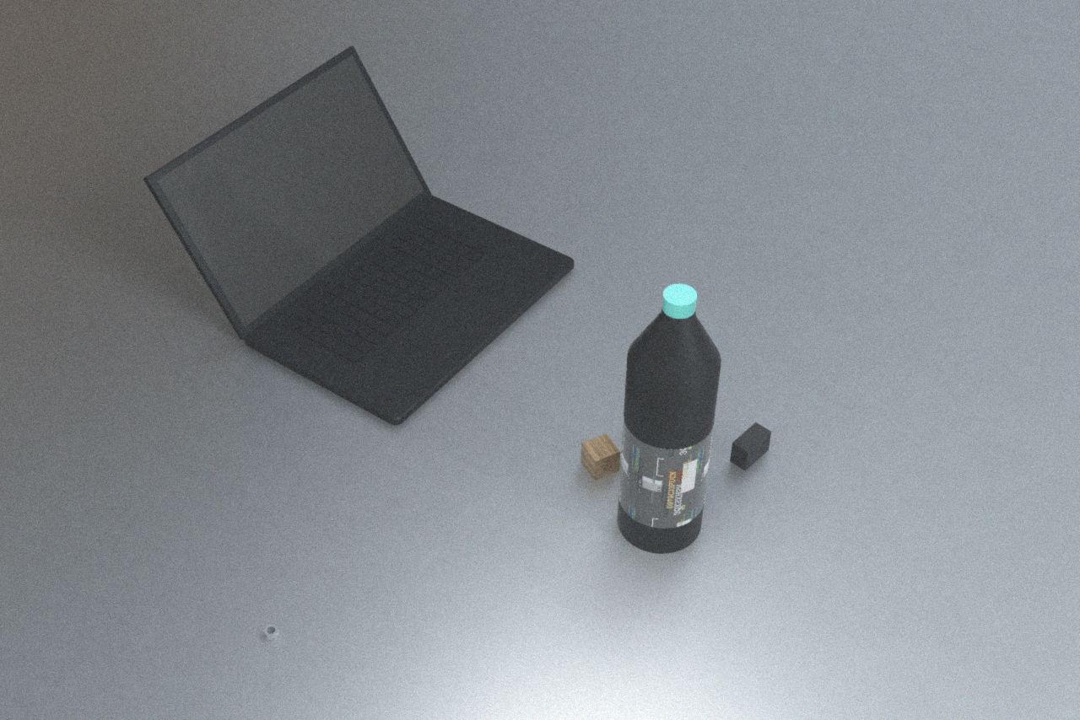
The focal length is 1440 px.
Estimate depth: pixel (1045, 89). Measure in feet. Leave out the unit.

6.9

what depth is the block at (750, 446) at
Measure in feet. Leave out the unit.

5.1

Is the nut at (269, 629) less than 9.7 ft from the camera?

Yes

Which is further into the scene, pixel (684, 122) or pixel (653, 523)?

pixel (684, 122)

I want the one farther from the camera, pixel (693, 474) or pixel (191, 131).

pixel (191, 131)

